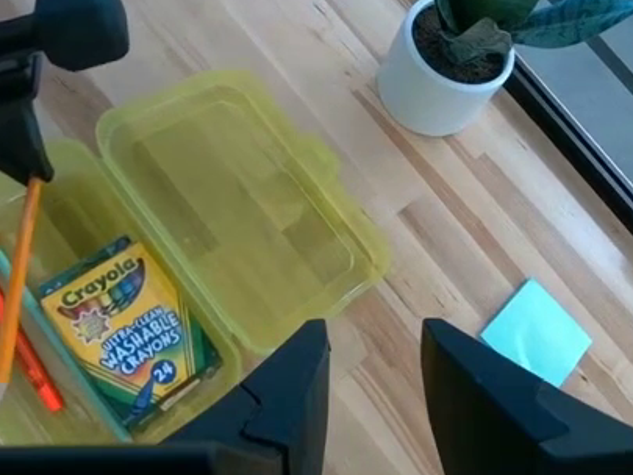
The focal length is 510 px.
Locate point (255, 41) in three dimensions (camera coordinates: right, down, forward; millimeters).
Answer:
(-55, -178, 466)

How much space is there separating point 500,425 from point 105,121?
0.413 m

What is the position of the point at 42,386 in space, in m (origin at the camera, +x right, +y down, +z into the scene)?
(-0.181, 0.099, 0.337)

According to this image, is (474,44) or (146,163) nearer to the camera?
(474,44)

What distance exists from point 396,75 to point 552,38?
0.412ft

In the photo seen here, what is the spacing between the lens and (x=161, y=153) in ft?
1.352

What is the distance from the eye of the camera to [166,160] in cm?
41.1

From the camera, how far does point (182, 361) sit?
1.105 ft

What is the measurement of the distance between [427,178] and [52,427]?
0.348 metres

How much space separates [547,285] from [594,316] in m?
0.051

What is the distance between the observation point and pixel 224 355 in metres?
0.351

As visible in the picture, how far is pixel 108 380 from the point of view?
0.324 m

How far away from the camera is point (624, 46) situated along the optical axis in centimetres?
182.2

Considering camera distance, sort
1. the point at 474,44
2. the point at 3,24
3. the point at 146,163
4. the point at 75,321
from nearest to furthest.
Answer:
1. the point at 3,24
2. the point at 75,321
3. the point at 474,44
4. the point at 146,163

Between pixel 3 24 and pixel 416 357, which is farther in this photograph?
pixel 416 357

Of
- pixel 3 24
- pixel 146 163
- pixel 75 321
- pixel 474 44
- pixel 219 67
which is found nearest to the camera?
pixel 3 24

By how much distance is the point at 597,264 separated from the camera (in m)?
0.458

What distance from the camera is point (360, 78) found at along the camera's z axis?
1.557ft

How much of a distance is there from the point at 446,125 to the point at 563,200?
13.8 cm

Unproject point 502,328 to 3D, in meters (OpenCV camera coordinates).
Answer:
(0.156, 0.077, 0.416)

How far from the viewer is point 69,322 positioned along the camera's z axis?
329 mm

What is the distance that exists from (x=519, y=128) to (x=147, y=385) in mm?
404

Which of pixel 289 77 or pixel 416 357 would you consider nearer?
pixel 416 357
